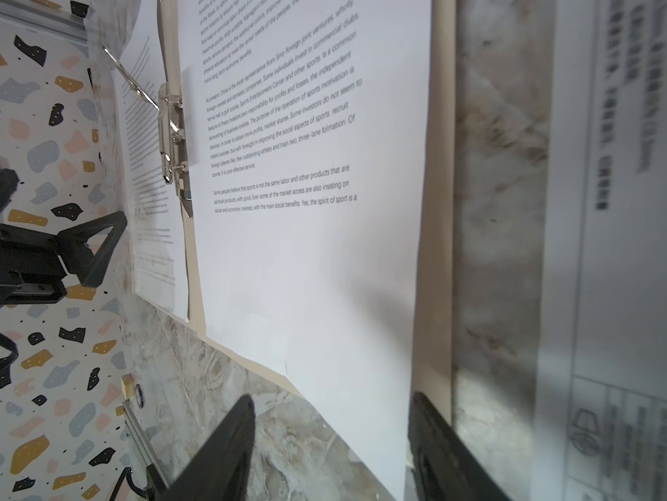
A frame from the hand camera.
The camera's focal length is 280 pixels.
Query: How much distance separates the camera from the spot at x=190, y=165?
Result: Approx. 0.237 metres
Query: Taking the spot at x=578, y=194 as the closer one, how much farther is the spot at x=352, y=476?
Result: Approx. 0.073 metres
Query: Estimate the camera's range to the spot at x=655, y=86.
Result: Approx. 0.066 metres
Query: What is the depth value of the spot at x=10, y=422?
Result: Approx. 0.516 metres
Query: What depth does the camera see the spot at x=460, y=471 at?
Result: Approx. 0.063 metres
